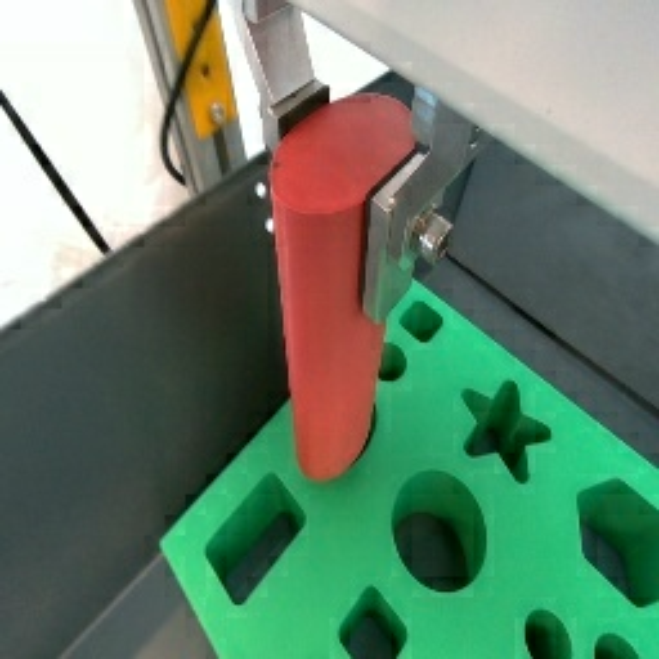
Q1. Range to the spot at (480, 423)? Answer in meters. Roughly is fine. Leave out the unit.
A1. 0.28

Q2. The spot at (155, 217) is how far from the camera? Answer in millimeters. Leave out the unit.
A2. 322

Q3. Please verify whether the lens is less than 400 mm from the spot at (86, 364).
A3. yes

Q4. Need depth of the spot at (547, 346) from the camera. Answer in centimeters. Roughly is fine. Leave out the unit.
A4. 34

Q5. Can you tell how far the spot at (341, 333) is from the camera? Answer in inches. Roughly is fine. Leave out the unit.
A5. 6

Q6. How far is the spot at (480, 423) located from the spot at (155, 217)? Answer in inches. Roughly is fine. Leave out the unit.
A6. 11

